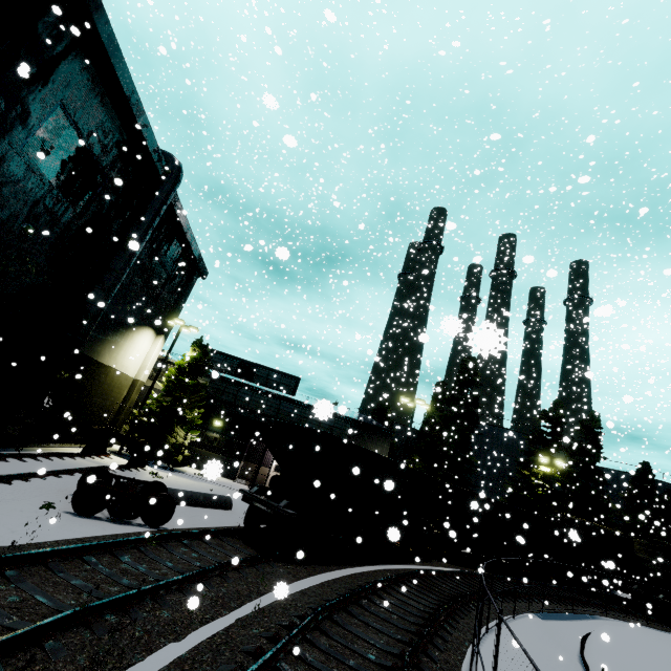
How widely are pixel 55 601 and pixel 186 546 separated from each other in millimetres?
4534

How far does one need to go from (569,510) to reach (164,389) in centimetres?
4105

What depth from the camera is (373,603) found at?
9.94 meters

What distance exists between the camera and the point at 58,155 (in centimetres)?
1345

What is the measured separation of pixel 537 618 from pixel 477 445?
27258 mm

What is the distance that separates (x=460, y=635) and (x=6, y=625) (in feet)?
35.3

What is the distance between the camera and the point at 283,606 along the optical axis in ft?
26.5

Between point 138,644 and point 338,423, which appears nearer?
point 138,644

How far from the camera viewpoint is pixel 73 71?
12.8 m

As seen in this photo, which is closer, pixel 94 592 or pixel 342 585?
pixel 94 592

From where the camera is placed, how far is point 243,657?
5.62m

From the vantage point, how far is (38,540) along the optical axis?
766 centimetres

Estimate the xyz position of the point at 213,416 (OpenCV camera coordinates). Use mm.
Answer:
(-10461, 6959, 28734)

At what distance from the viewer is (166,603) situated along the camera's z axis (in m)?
6.47

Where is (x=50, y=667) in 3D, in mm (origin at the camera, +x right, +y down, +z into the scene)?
(-3639, 4242, 4289)

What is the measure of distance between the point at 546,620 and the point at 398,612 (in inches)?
464

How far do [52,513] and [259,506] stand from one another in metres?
6.03

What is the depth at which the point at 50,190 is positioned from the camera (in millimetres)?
13500

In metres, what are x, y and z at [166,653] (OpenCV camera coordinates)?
(-2.69, 5.05, 5.33)

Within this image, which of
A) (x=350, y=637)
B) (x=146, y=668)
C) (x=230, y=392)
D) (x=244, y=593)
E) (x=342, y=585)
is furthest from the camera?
(x=230, y=392)

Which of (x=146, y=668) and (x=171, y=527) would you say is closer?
(x=146, y=668)

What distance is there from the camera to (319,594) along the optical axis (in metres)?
9.38

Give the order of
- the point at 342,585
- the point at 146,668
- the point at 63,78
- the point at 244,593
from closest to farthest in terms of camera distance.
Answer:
the point at 146,668 → the point at 244,593 → the point at 342,585 → the point at 63,78
